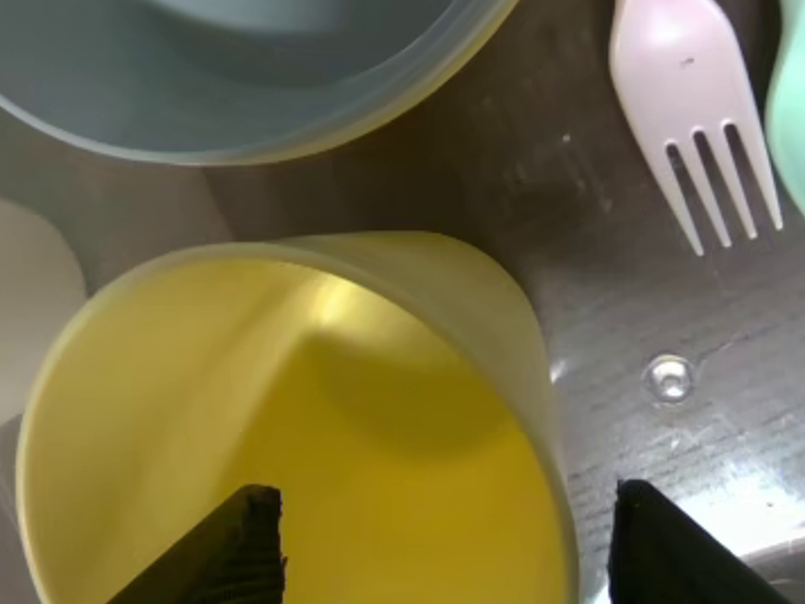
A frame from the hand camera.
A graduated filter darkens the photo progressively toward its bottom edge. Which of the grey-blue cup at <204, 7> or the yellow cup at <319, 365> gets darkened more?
The yellow cup.

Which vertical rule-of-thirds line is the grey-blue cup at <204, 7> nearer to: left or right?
Left.

